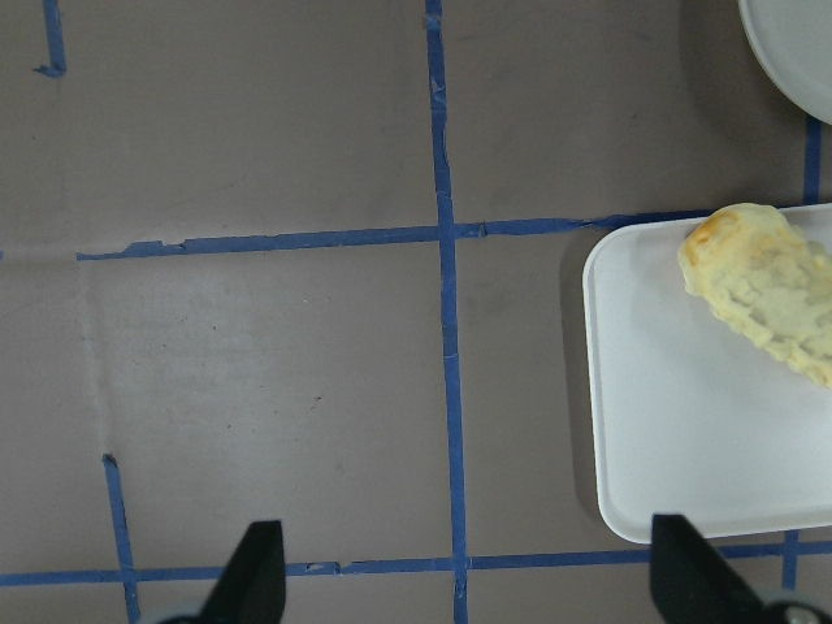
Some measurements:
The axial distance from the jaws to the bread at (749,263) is 19.9 centimeters.
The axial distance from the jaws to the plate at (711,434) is 25.1 centimeters.
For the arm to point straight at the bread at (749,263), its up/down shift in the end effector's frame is 6.9 centimeters up.
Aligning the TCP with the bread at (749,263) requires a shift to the right.
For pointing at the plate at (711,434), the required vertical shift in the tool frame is down.
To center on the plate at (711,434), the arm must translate right.
